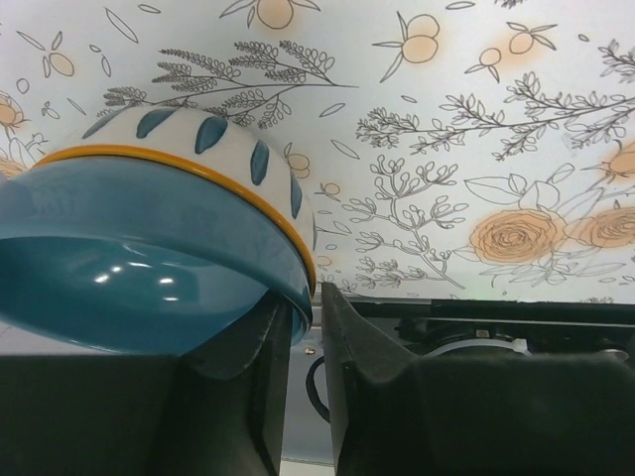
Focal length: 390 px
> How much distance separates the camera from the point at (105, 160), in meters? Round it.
0.11 meters.
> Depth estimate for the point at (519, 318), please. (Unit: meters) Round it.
0.23 meters.
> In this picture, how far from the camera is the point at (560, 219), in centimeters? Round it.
17 centimeters.
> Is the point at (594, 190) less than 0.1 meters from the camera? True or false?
False.
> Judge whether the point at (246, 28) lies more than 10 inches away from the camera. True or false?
False.
